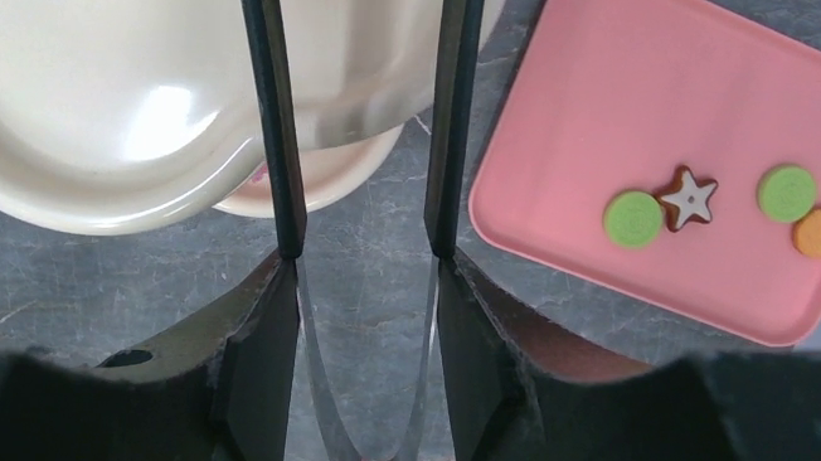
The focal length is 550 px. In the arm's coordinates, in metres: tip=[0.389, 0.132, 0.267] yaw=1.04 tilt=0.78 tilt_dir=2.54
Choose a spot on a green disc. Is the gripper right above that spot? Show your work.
Green disc: pixel (635, 210)
Going straight down, the gripper lands at: (349, 176)
Error right in the image ≈ 0.217 m
Error up in the image ≈ -0.027 m
Image right, in the arm's axes = (cos(yaw), sin(yaw)) = (cos(1.04), sin(1.04)) = (0.506, 0.862)
Image up, in the arm's axes = (-sin(yaw), cos(yaw)) = (-0.862, 0.506)
Move = error right × image right + error up × image up = 0.217 × (0.506, 0.862) + (-0.027) × (-0.862, 0.506) = (0.133, 0.173) m
Goal = tip + move = (0.389, 0.132) + (0.133, 0.173) = (0.522, 0.305) m
Distance to move = √(0.133² + 0.173²) = 0.218 m
Lined up (within 0.02 m)? 0.218 ≥ 0.02, so no
